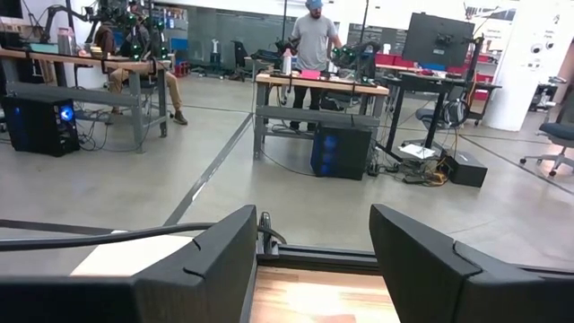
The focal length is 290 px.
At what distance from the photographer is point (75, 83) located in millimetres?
3184

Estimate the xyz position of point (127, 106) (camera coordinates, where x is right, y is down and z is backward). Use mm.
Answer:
(-1477, -526, -2633)

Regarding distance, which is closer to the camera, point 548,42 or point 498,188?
point 498,188

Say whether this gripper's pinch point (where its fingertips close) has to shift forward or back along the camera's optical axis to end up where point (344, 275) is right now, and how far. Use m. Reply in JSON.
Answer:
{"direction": "forward", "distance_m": 0.222}

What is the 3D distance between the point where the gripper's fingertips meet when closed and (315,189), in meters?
2.334

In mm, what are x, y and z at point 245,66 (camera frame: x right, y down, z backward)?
(-772, -1694, -5060)

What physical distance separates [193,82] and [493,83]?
17.094 feet

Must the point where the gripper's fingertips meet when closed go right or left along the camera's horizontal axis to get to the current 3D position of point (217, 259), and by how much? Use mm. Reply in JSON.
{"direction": "left", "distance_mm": 26}

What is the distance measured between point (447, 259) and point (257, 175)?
2.534m

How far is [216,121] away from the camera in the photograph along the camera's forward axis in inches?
155.81

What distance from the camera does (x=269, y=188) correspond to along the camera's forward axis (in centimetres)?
236.1

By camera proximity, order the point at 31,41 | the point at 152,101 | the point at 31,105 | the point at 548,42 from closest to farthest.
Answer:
the point at 31,105, the point at 31,41, the point at 152,101, the point at 548,42

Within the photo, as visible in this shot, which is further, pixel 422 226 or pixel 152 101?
pixel 152 101

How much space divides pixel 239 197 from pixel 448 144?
112.01 inches

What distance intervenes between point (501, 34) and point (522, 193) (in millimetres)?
3029

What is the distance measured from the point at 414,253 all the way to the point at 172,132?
3645 mm

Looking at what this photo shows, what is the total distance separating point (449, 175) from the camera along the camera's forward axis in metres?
2.950

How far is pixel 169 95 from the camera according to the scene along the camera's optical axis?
373.4cm

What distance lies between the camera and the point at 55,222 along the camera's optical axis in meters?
1.677

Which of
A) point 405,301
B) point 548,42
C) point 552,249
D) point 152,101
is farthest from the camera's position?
point 548,42

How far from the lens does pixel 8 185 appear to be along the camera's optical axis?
2.003m

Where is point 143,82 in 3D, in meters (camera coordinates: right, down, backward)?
(-1.545, -0.859, -3.062)

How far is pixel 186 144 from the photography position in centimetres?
308.7

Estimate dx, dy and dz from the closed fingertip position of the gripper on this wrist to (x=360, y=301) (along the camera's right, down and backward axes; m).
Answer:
(0.063, 0.123, -0.188)

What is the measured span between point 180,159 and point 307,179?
3.939 ft

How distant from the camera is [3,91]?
2.533 metres

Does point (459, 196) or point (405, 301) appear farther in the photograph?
point (459, 196)
